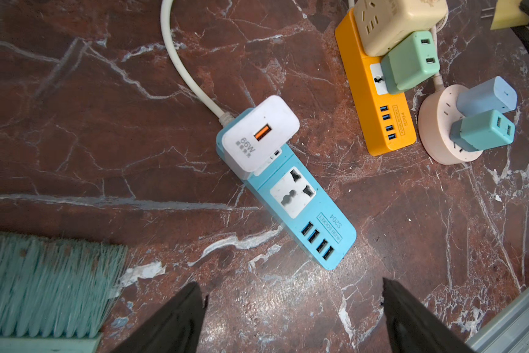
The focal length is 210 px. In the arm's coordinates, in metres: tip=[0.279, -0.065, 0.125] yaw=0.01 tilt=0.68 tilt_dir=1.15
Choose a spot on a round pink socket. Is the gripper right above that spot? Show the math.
Round pink socket: pixel (434, 132)
Where the gripper would land: (254, 246)
Offset right in the image ~ 0.227 m
Offset up in the image ~ 0.127 m
Image right, in the arm's axes = (cos(yaw), sin(yaw)) = (cos(0.01), sin(0.01)) = (1.000, 0.010)
Image up, in the arm's axes = (-sin(yaw), cos(yaw)) = (-0.010, 1.000)
Move = offset right * image right + offset up * image up = 0.227 * (1.000, 0.010) + 0.127 * (-0.010, 1.000) = (0.226, 0.129) m
New position = tip + move = (0.279, -0.065) + (0.226, 0.129) = (0.505, 0.064) m
Distance to move = sqrt(0.226**2 + 0.129**2) = 0.260 m
Lined up (within 0.02 m)? 0.260 >= 0.02, so no
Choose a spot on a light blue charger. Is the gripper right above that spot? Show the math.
Light blue charger: pixel (486, 94)
Where the gripper would land: (254, 246)
Offset right in the image ~ 0.264 m
Offset up in the image ~ 0.162 m
Image right, in the arm's axes = (cos(yaw), sin(yaw)) = (cos(0.01), sin(0.01)) = (1.000, 0.010)
Image up, in the arm's axes = (-sin(yaw), cos(yaw)) = (-0.010, 1.000)
Move = offset right * image right + offset up * image up = 0.264 * (1.000, 0.010) + 0.162 * (-0.010, 1.000) = (0.262, 0.165) m
New position = tip + move = (0.279, -0.065) + (0.262, 0.165) = (0.541, 0.100) m
Distance to move = sqrt(0.262**2 + 0.165**2) = 0.310 m
Lined up (within 0.02 m)? 0.310 >= 0.02, so no
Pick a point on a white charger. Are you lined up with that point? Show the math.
White charger: pixel (260, 132)
Where the gripper would land: (254, 246)
Offset right in the image ~ -0.011 m, ignoring height (the point only appears right of the landing spot because of the viewpoint)
Offset up in the image ~ 0.081 m
Image right, in the arm's axes = (cos(yaw), sin(yaw)) = (cos(0.01), sin(0.01)) = (1.000, 0.010)
Image up, in the arm's axes = (-sin(yaw), cos(yaw)) = (-0.010, 1.000)
Move = offset right * image right + offset up * image up = -0.011 * (1.000, 0.010) + 0.081 * (-0.010, 1.000) = (-0.012, 0.081) m
New position = tip + move = (0.279, -0.065) + (-0.012, 0.081) = (0.267, 0.016) m
Distance to move = sqrt((-0.012)**2 + 0.081**2) = 0.082 m
Lined up (within 0.02 m)? 0.082 >= 0.02, so no
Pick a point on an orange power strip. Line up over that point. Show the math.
Orange power strip: pixel (377, 104)
Where the gripper would land: (254, 246)
Offset right in the image ~ 0.128 m
Offset up in the image ~ 0.144 m
Image right, in the arm's axes = (cos(yaw), sin(yaw)) = (cos(0.01), sin(0.01)) = (1.000, 0.010)
Image up, in the arm's axes = (-sin(yaw), cos(yaw)) = (-0.010, 1.000)
Move = offset right * image right + offset up * image up = 0.128 * (1.000, 0.010) + 0.144 * (-0.010, 1.000) = (0.127, 0.145) m
New position = tip + move = (0.279, -0.065) + (0.127, 0.145) = (0.406, 0.080) m
Distance to move = sqrt(0.127**2 + 0.145**2) = 0.193 m
Lined up before the move (within 0.02 m)? 0.193 >= 0.02, so no
